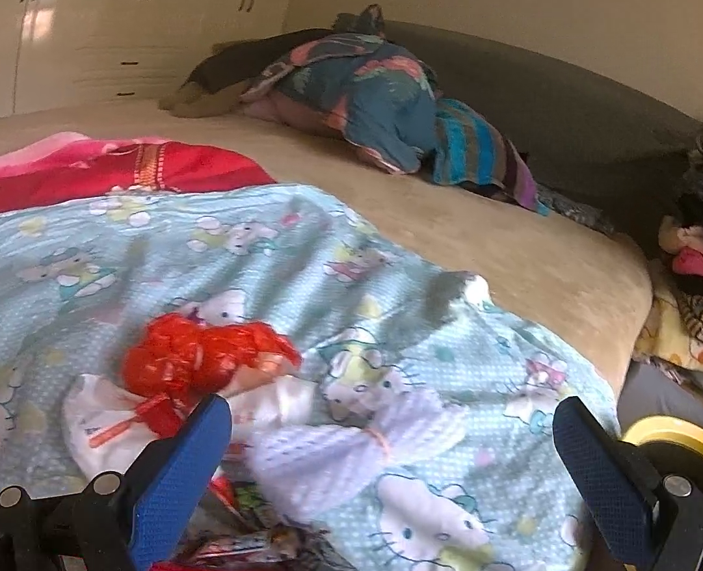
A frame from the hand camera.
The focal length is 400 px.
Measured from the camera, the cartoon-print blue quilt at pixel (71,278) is 1 foot away.
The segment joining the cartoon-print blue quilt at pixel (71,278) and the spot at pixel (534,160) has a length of 5 feet.
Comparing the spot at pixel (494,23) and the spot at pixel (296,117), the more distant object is the spot at pixel (494,23).
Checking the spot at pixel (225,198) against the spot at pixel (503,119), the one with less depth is the spot at pixel (225,198).
